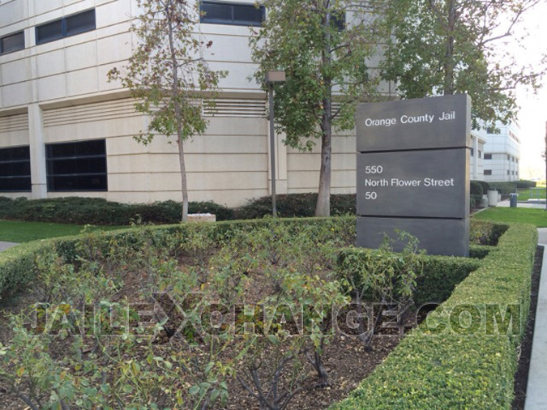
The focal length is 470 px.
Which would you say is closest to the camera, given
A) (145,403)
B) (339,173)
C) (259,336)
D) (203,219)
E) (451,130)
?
(145,403)

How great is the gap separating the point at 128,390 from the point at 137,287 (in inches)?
186

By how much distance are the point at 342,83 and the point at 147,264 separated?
29.1ft

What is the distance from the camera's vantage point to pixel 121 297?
6.48 m

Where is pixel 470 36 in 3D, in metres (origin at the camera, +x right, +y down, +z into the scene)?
(6.37, -5.44, 15.30)

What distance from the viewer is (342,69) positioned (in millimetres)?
13297

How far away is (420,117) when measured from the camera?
6.97 metres

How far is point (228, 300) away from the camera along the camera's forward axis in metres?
4.67

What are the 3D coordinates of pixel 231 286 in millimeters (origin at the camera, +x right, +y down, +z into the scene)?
(-420, 811, 4707)

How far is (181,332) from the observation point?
4777 millimetres

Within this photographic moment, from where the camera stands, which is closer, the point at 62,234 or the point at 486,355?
the point at 486,355

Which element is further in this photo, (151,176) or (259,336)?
(151,176)

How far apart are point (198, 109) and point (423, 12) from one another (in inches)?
338

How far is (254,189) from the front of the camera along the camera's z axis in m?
17.5

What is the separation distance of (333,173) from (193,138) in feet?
18.1

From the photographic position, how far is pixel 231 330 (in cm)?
371

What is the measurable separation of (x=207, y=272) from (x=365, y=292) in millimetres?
2144

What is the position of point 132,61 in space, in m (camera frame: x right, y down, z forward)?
(-3.83, -3.89, 12.84)

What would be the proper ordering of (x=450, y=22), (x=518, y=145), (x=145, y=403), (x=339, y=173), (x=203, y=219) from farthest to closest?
(x=518, y=145) > (x=339, y=173) > (x=450, y=22) > (x=203, y=219) > (x=145, y=403)

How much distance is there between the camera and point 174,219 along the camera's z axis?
15031 millimetres

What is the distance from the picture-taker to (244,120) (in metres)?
17.3

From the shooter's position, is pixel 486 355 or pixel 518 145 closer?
pixel 486 355

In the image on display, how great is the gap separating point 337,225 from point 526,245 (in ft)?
11.3
